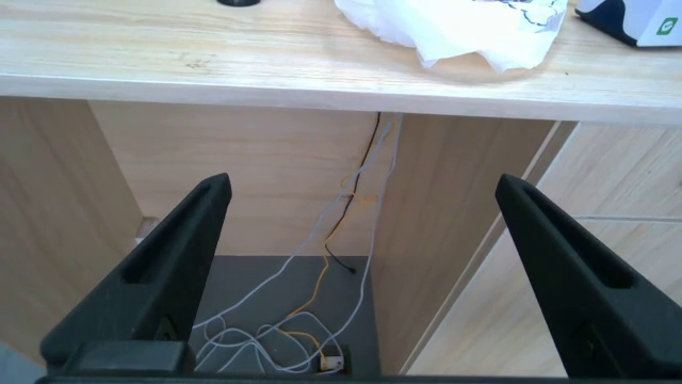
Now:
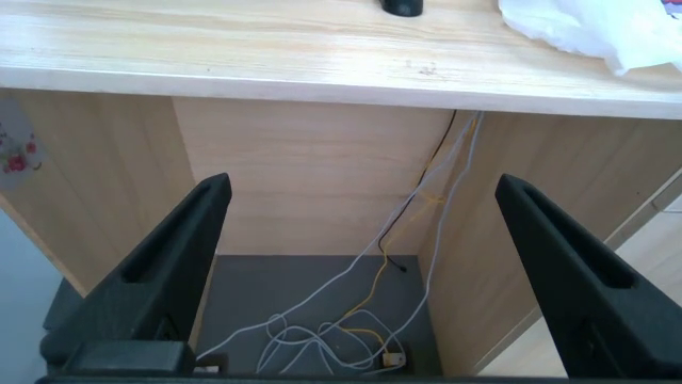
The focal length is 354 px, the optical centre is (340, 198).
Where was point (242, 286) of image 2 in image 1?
hidden
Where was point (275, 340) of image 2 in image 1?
[211, 343]
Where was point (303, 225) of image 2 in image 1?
[245, 225]
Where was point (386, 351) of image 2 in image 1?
[322, 355]
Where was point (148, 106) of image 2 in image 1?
[49, 102]
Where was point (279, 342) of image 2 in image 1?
[215, 345]
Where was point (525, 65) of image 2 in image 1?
[318, 55]
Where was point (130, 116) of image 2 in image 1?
[19, 113]
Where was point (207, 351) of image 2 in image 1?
hidden
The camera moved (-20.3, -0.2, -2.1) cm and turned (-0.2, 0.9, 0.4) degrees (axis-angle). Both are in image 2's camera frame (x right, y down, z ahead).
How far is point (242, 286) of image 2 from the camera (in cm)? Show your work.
Same point in image 1: hidden, so can't triangulate
Depth by eye ≈ 119.0 cm
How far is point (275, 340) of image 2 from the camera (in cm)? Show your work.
Same point in image 1: (211, 343)
Lens distortion: small
Corrected for the turn = (211, 343) rotated by (0.2, -0.9, -0.4) degrees = (206, 343)
Shift in x = 206 − 275 = -69 px
Pixels from centre = 206 − 340 = -134 px
Depth = (focal length × move right − pixels from centre × move ahead) / shift = (354 × (-20.3) − (-134) × (-2.1)) / (-69) = (-7186.2 − 281.4) / (-69) = -7467.6 / (-69) = 108.2 cm
